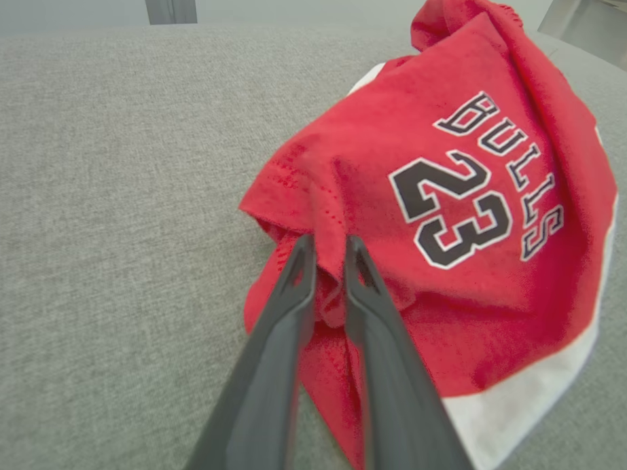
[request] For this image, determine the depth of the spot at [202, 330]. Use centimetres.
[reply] About 11.0 cm from the camera.
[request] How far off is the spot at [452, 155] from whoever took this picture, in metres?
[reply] Depth: 0.109 m.
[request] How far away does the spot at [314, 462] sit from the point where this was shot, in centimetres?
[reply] Looks like 9.5 cm.
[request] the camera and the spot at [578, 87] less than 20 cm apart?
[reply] no
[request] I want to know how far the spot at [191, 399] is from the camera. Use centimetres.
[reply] Around 9.8 cm.
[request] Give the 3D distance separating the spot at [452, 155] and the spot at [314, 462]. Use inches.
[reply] Roughly 4.1 in.
